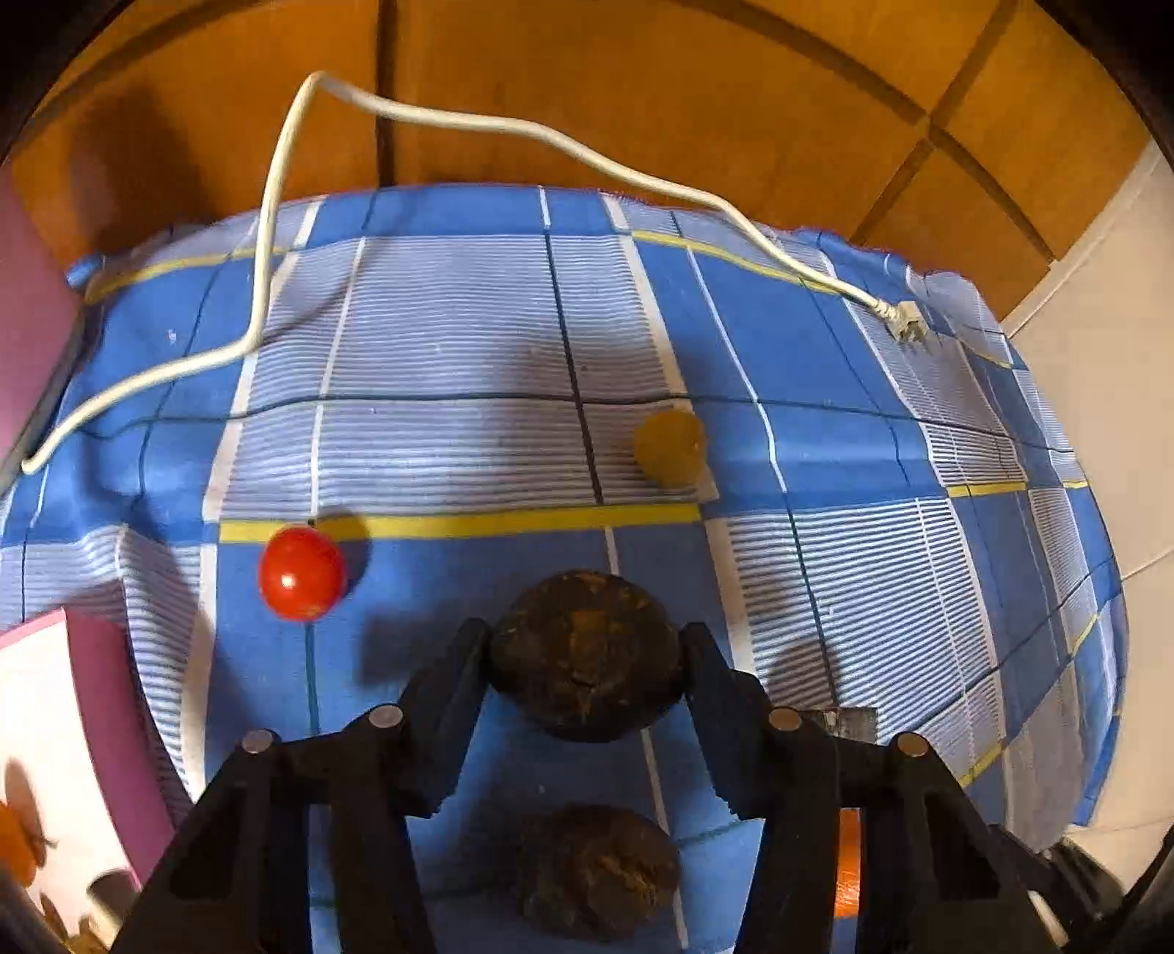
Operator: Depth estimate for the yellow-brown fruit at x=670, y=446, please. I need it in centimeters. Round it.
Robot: approx. 14 centimeters
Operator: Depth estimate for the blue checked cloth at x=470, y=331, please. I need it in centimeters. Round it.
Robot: approx. 16 centimeters
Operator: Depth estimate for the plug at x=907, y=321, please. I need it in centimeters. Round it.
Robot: approx. 24 centimeters
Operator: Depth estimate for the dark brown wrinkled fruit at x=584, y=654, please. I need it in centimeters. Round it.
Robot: approx. 10 centimeters
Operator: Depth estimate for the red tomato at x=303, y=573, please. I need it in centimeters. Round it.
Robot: approx. 10 centimeters
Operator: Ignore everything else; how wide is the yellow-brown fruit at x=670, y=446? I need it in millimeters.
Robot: approx. 25 millimeters
